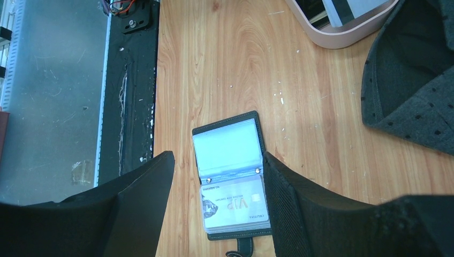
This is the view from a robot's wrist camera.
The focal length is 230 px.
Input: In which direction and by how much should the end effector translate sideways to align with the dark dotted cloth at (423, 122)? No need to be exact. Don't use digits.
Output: Nineteen centimetres to the right.
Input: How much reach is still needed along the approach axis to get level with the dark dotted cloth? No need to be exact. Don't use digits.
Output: Six centimetres.
